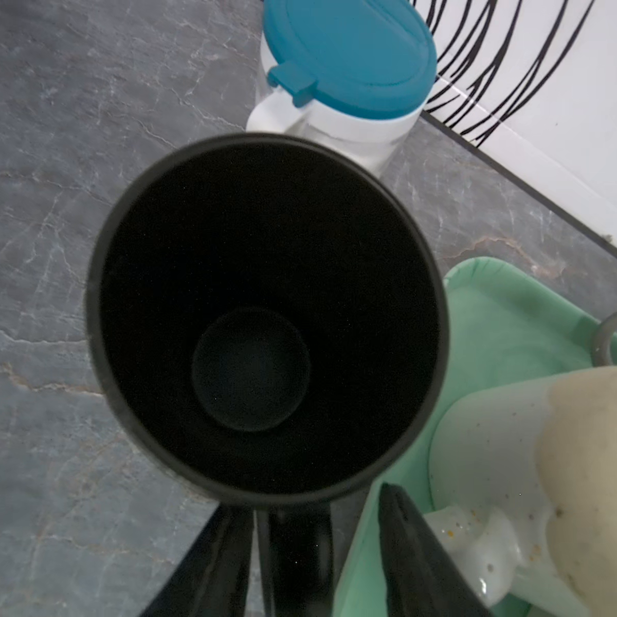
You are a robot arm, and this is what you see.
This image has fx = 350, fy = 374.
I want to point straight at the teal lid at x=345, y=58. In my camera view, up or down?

up

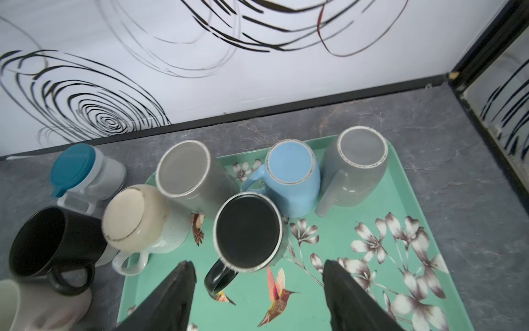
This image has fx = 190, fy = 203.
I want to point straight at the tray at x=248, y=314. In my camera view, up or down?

down

